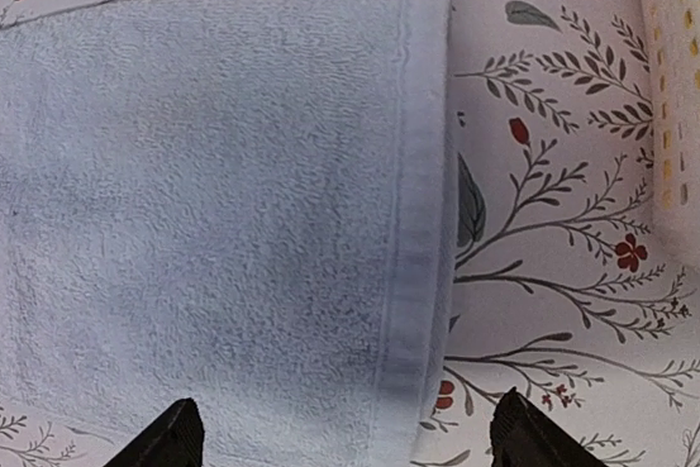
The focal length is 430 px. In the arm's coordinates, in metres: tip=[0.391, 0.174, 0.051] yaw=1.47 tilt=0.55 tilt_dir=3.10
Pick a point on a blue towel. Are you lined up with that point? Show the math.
Blue towel: at (195, 190)
Where the gripper would land: (352, 373)
Error right in the image: about -0.053 m
Error up in the image: about 0.063 m
Image right, in the arm's axes = (cos(yaw), sin(yaw)) = (cos(1.47), sin(1.47)) = (0.101, 0.995)
Image up, in the arm's axes = (-sin(yaw), cos(yaw)) = (-0.995, 0.101)
Move = error right * image right + error up * image up = -0.053 * (0.101, 0.995) + 0.063 * (-0.995, 0.101) = (-0.068, -0.046) m
New position = tip + move = (0.391, 0.174) + (-0.068, -0.046) = (0.323, 0.128) m
Distance to move = sqrt((-0.068)^2 + (-0.046)^2) = 0.082 m
Lined up (within 0.02 m)? 0.082 >= 0.02, so no
